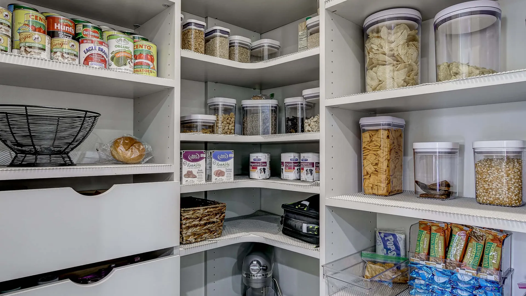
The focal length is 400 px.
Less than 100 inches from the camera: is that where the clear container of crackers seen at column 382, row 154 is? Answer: yes
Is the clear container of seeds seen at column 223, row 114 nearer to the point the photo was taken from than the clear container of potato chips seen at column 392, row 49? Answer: no
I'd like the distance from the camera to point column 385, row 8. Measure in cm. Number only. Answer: 129.5
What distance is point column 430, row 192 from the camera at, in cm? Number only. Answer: 122.0
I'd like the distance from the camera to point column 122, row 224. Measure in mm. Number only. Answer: 1193
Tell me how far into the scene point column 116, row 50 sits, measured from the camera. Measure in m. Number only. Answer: 1.238
